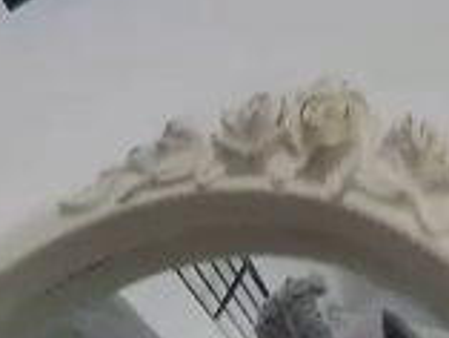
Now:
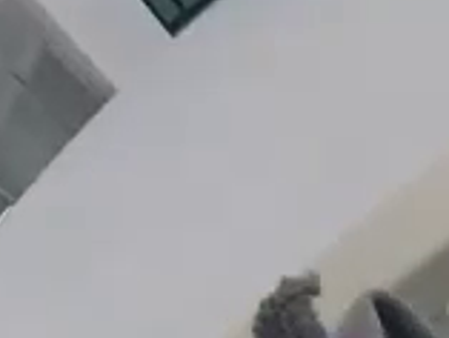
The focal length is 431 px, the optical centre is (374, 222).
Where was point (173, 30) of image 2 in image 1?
[11, 3]
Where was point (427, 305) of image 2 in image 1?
[17, 294]
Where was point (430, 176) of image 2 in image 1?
[37, 213]
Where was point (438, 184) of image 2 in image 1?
[37, 219]
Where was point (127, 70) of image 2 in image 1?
out of view
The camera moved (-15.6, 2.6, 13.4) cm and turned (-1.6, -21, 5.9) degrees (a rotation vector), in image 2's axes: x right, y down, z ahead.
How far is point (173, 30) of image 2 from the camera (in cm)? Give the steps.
In image 1: (11, 3)
Lens distortion: too large to triangulate
Estimated depth ≈ 220.6 cm
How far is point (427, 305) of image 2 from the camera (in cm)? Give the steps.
In image 1: (17, 294)
Lens distortion: too large to triangulate
Estimated depth ≈ 18.1 cm
